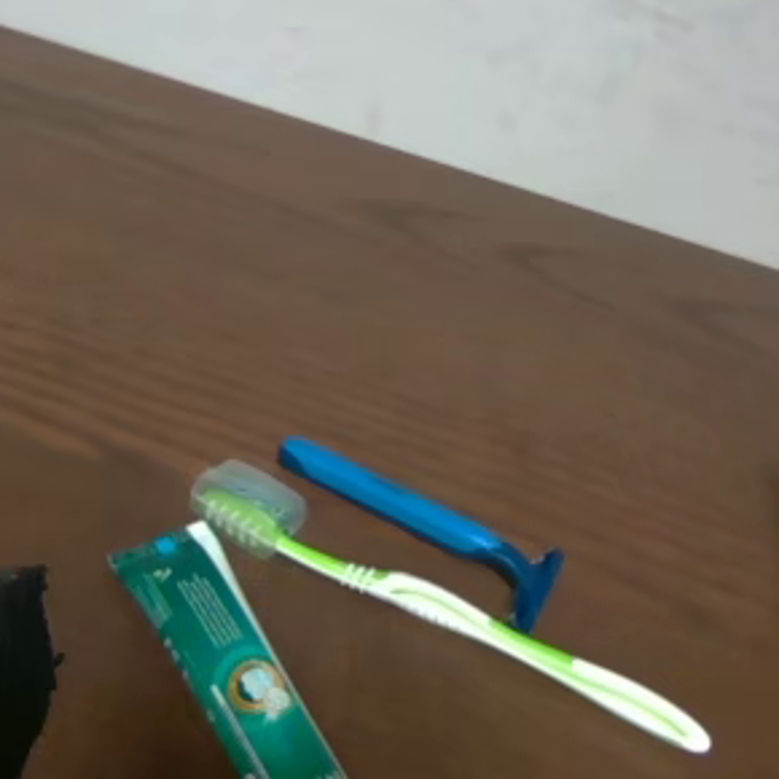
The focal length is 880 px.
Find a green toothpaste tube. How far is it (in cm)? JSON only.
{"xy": [178, 576], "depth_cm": 27.0}
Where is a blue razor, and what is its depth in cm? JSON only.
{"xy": [326, 468], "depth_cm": 32.7}
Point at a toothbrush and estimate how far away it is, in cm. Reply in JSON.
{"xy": [224, 509], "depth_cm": 29.6}
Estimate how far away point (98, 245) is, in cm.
41.8
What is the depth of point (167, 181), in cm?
48.8
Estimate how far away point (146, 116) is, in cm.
54.6
